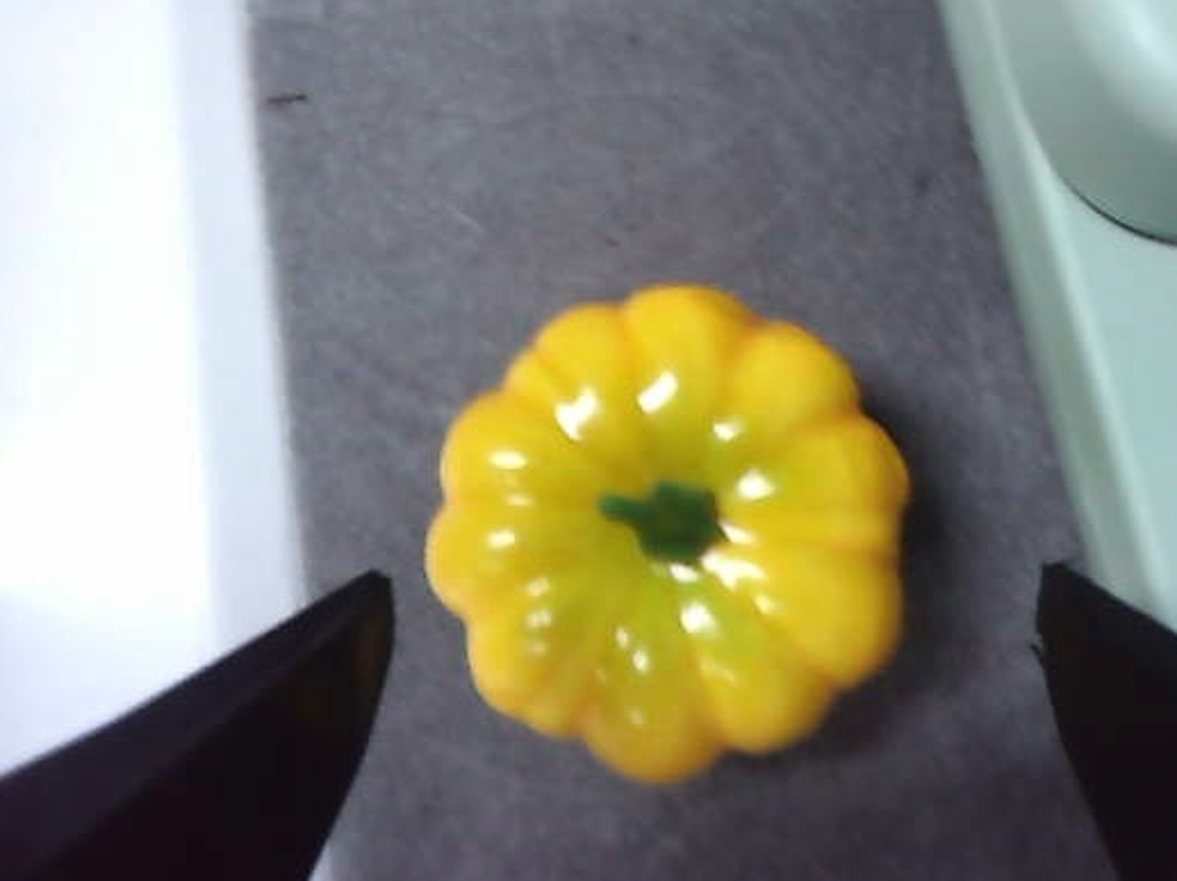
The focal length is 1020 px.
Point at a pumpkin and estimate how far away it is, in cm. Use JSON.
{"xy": [668, 531], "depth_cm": 15.6}
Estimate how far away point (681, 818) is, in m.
0.196
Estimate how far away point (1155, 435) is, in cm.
15.5
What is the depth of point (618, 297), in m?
0.220
